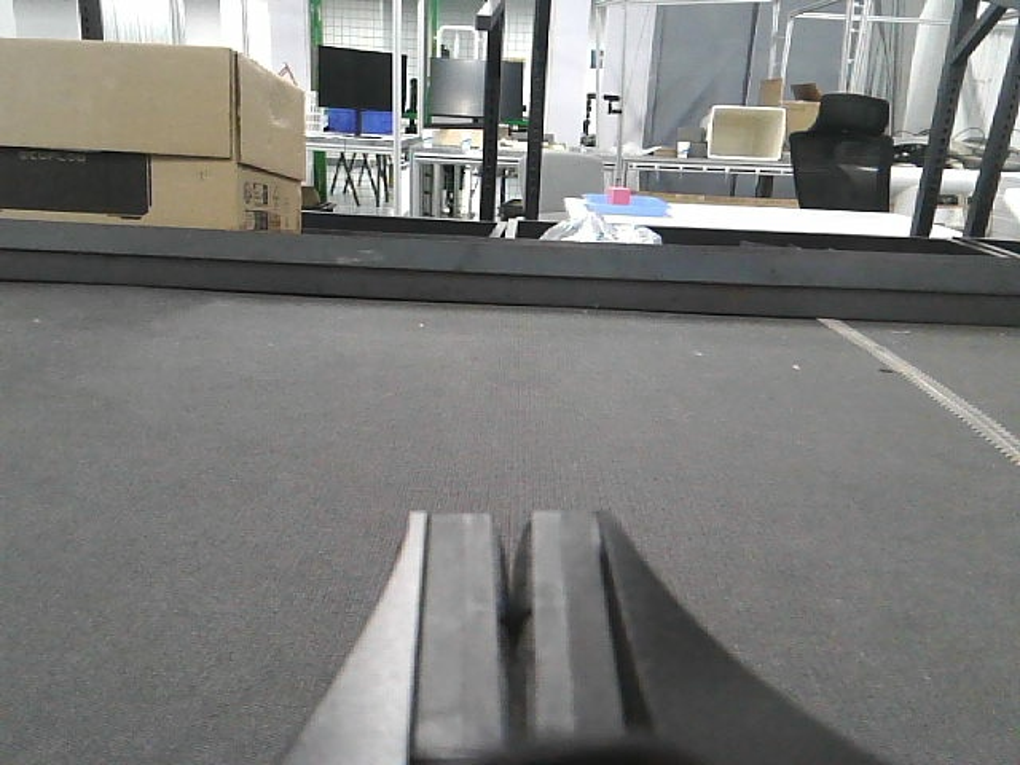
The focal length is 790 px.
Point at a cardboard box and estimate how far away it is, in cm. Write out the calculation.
Position in the image: (125, 131)
Edges: (146, 223), (155, 44)
Apparent span = sqrt((155 - 146)^2 + (223 - 44)^2) = 179 px
Actual span ≈ 20.6 cm
Depth = focal length * actual span / apparent span = 790 * 20.6 / 179 = 90.9 cm
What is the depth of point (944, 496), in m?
0.52
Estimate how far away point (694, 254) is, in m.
0.94
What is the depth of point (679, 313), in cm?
95.1
